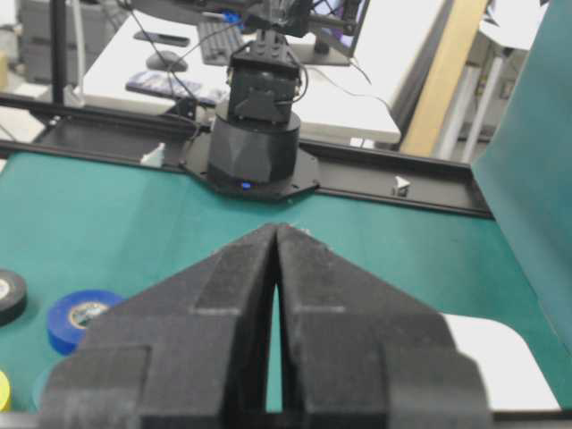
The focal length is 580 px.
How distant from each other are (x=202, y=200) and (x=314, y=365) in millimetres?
691

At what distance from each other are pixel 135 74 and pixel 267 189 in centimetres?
52.4

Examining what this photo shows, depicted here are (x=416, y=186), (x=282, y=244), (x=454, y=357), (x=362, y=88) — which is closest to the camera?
(x=454, y=357)

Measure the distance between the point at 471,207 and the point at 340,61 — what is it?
0.823m

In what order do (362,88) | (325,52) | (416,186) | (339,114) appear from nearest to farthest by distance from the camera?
(416,186) → (339,114) → (362,88) → (325,52)

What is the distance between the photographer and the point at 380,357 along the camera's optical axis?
0.079 meters

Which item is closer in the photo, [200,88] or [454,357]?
[454,357]

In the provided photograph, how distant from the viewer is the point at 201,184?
2.615ft

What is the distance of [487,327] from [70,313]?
391mm

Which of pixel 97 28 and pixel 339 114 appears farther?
pixel 97 28

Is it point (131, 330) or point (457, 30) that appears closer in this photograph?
point (131, 330)

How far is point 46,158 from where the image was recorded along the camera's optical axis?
30.74 inches

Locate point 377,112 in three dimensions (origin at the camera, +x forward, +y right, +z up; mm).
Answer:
(1306, 211, 250)

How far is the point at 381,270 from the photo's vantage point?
690 mm

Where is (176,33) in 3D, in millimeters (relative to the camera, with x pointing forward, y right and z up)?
(1481, -273, 485)

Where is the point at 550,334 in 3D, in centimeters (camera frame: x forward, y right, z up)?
(63.9, 29.4, -12.3)

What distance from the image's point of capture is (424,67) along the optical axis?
289.1 cm

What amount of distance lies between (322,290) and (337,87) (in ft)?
4.464

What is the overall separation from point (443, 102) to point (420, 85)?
0.161m

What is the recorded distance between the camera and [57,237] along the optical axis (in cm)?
63.4

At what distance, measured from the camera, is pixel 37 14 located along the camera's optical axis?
8.767 ft

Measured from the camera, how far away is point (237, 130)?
74.9 cm

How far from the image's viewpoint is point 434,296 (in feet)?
2.176
